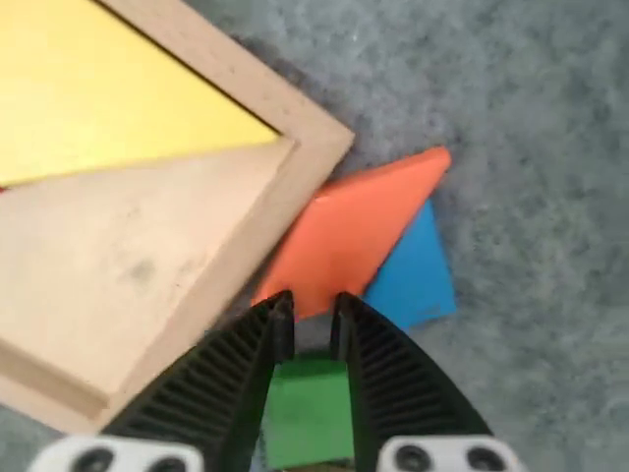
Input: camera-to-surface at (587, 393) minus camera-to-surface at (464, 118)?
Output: 3.2 centimeters
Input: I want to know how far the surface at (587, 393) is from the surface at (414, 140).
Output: 10.4 centimeters
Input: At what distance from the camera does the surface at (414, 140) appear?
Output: 11.6 centimeters
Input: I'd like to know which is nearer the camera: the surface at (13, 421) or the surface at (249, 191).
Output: the surface at (249, 191)
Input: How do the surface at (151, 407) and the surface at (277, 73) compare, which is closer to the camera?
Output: the surface at (151, 407)
